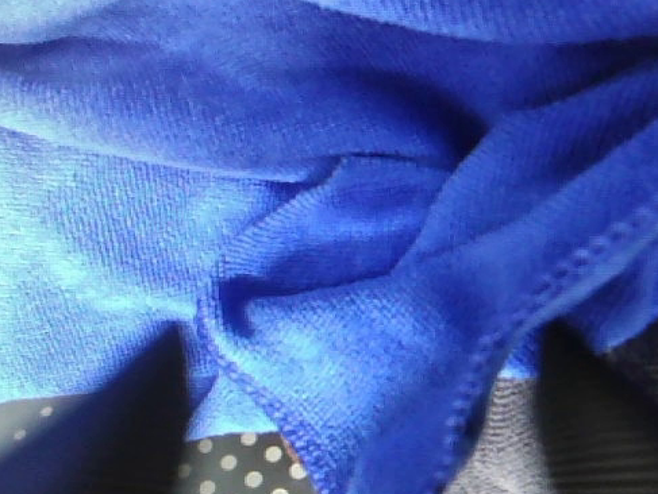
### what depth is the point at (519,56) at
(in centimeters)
about 11.2 centimeters

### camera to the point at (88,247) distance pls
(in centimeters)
about 16.1 centimeters

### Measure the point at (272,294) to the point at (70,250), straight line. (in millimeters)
about 52 millimeters

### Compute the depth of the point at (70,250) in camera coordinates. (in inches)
about 6.4 inches

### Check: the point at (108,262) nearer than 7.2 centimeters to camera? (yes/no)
no

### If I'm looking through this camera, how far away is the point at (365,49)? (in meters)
about 0.125 meters

